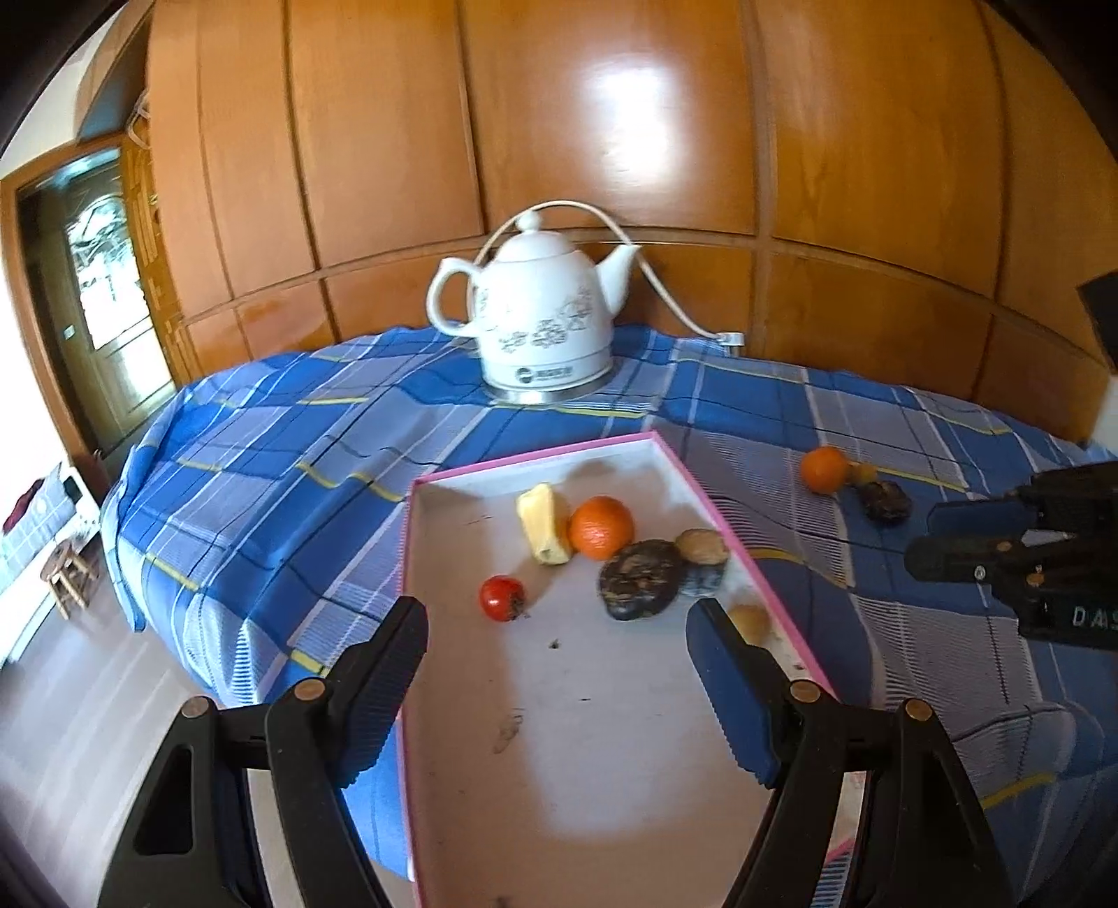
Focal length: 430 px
Going by the photo, to move the small yellow fruit located at (750, 622) to where the white kettle located at (539, 322) is, would you go right or left?
Left.
Which way across the photo must the red tomato located at (502, 598) be dragged so that it reaches the cut fruit located at (703, 552)? Answer right or left.
Right.
For reaching the white kettle located at (539, 322), does the cut fruit located at (703, 552) go up or down in the picture?
Up.
quick one: does the small yellow fruit located at (750, 622) move right or left to get to the yellow wedge located at (539, 524)?
Left.
Looking at the white kettle located at (539, 322), would the yellow wedge located at (539, 524) have to come closer to the camera or go farther from it to end up there?
Farther.
